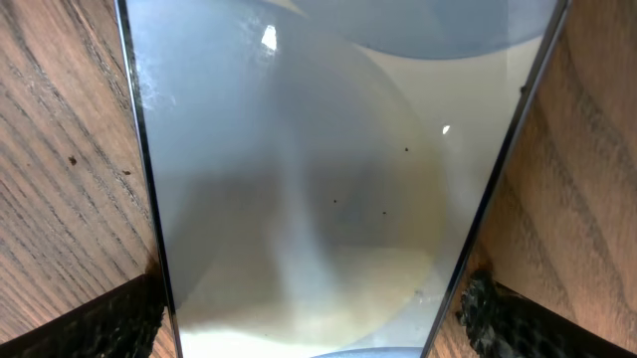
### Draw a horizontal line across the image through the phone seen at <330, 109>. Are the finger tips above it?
No.

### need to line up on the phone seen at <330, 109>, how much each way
Right by 3 mm, up by 55 mm.

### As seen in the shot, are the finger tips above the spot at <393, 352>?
Yes.

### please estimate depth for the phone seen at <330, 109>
71 mm.

